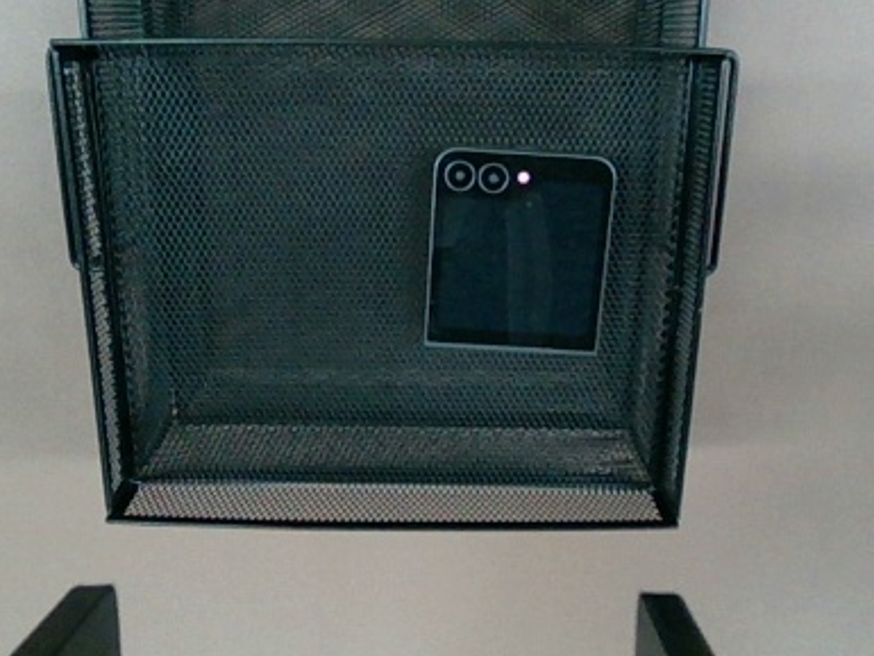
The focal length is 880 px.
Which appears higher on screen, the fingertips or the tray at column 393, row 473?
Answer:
the tray at column 393, row 473
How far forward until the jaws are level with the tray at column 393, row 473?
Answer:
approx. 24.1 centimetres
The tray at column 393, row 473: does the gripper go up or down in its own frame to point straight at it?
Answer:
down
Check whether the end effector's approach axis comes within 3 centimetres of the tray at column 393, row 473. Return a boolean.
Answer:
false
